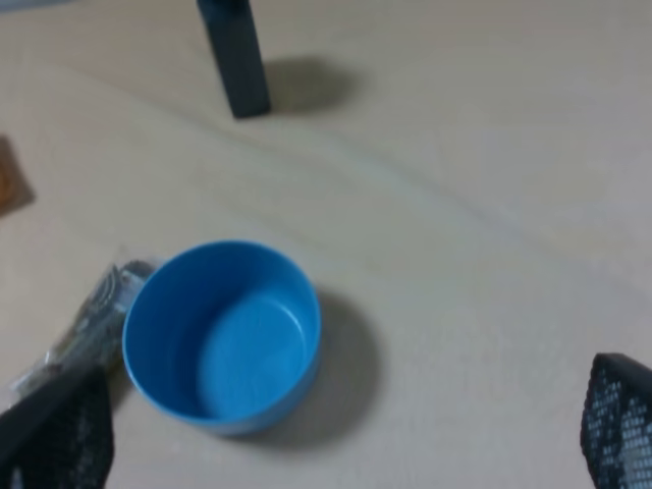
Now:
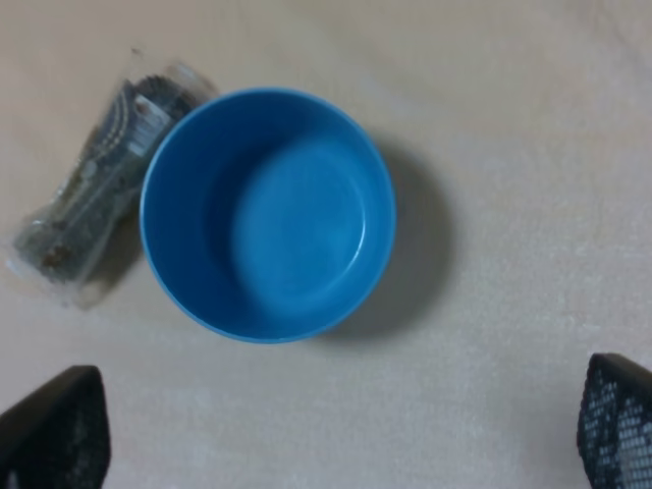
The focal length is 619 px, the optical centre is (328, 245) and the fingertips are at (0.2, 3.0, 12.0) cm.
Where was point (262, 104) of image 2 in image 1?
[217, 254]
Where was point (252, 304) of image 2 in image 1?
[215, 415]
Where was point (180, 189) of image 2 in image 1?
[155, 329]
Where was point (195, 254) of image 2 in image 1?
[167, 383]
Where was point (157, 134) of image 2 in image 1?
[137, 296]
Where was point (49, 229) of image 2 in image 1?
[47, 372]
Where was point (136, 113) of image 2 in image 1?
[121, 282]
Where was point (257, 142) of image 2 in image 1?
[216, 296]
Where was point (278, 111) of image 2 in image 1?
[230, 262]
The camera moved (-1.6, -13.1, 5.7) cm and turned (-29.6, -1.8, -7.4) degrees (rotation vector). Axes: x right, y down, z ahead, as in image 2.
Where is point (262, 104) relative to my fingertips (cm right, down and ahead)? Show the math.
Match in image 1: (217, 254)
Lens distortion: small
Without the rotation = (217, 254) rotated by (29.6, 1.8, 7.4) degrees = (245, -109)
Disparity in y = -109 - 104 = -213 px
Pixels from centre = -109 - 245 = -354 px
Depth = (focal length * move down - pixels from centre * move ahead) / disparity = (619 * (-13.1) - (-354) * 5.7) / (-213) = (-8108.9 - (-2017.8)) / (-213) = -6091.1 / (-213) = 28.6 cm
Right of the camera = (x - centre x) * depth / focal length = (262 - 328) * 28.6 / 619 = -3.0 cm
Down from the camera = (y - centre y) * depth / focal length = (104 - 245) * 28.6 / 619 = -6.5 cm
From the fingertips = (right, down, depth) - fingertips = (-3.0, -6.5, 28.6) - (0.2, 3.0, 12.0) = (-3.2, -9.5, 16.6) cm
If I closed now, would that point be between the fingertips? no
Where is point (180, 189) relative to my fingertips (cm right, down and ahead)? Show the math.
Match in image 1: (155, 329)
Lens distortion: small
Without the rotation = (155, 329) rotated by (29.6, 1.8, 7.4) degrees = (176, -26)
Disparity in y = -26 - 189 = -215 px
Pixels from centre = -26 - 245 = -271 px
Depth = (focal length * move down - pixels from centre * move ahead) / disparity = (619 * (-13.1) - (-271) * 5.7) / (-215) = (-8108.9 - (-1544.7)) / (-215) = -6564.2 / (-215) = 30.5 cm
Right of the camera = (x - centre x) * depth / focal length = (180 - 328) * 30.5 / 619 = -7.3 cm
Down from the camera = (y - centre y) * depth / focal length = (189 - 245) * 30.5 / 619 = -2.8 cm
From the fingertips = (right, down, depth) - fingertips = (-7.3, -2.8, 30.5) - (0.2, 3.0, 12.0) = (-7.5, -5.8, 18.5) cm
If I closed now, would that point be between the fingertips? no
